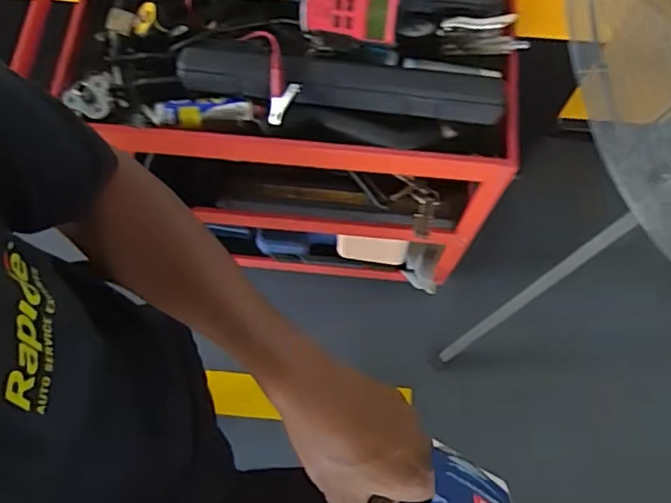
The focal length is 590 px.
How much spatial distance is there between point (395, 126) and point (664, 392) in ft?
4.14

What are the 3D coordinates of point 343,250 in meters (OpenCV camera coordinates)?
(0.019, -0.003, 1.400)

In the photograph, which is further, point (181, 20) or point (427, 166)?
point (181, 20)

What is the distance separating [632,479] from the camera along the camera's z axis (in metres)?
1.68

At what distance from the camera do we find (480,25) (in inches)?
35.27

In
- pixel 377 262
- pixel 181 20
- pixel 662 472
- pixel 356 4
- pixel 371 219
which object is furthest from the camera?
pixel 662 472

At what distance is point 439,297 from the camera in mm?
1576

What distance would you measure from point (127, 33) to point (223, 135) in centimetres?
27.7

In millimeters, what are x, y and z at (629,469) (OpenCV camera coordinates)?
(854, 632, 1685)

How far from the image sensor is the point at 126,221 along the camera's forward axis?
1.412ft

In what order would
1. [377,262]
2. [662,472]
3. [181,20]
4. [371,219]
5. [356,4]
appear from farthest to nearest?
[662,472] > [377,262] > [371,219] > [181,20] > [356,4]

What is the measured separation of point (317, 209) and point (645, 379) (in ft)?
3.71

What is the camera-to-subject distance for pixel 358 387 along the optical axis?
1.311 feet

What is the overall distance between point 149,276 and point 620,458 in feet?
5.59

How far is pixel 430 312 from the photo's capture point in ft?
5.19

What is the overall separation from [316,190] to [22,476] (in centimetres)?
94.5

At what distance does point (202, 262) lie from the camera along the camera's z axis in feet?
1.31

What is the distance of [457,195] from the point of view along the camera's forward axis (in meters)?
1.15

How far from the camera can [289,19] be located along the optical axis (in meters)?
0.93

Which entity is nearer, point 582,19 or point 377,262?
point 582,19

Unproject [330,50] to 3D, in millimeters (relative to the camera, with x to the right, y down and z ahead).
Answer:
(-8, -319, 936)

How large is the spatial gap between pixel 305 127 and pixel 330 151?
55 millimetres

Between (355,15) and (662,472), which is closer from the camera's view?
(355,15)
